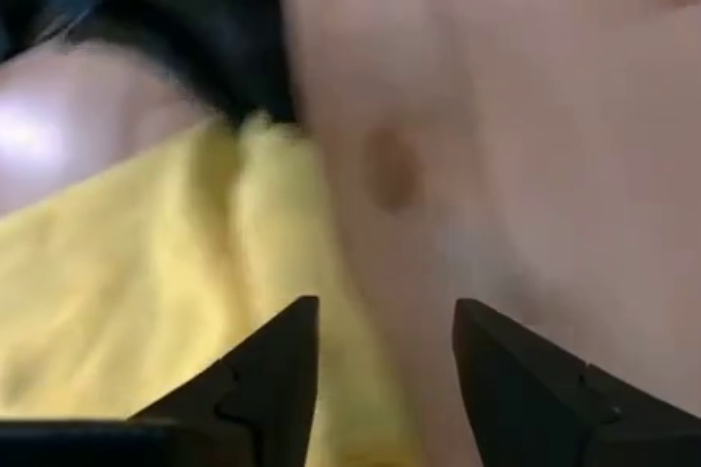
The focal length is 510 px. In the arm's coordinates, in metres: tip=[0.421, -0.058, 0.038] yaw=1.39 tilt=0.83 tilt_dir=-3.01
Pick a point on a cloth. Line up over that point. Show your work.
Cloth: at (84, 303)
Spot straight below the gripper: (434, 362)
Gap right in the image ≈ -0.131 m
Gap up in the image ≈ 0.029 m
Image right, in the arm's axes = (cos(yaw), sin(yaw)) = (cos(1.39), sin(1.39)) = (0.180, 0.984)
Image up, in the arm's axes = (-sin(yaw), cos(yaw)) = (-0.984, 0.180)
Move = gap right × image right + gap up × image up = -0.131 × (0.180, 0.984) + 0.029 × (-0.984, 0.180) = (-0.052, -0.124) m
New position = tip + move = (0.421, -0.058) + (-0.052, -0.124) = (0.369, -0.182) m
Distance to move = √((-0.052)² + (-0.124)²) = 0.134 m
Lined up before the move (within 0.02 m)? 0.134 ≥ 0.02, so no
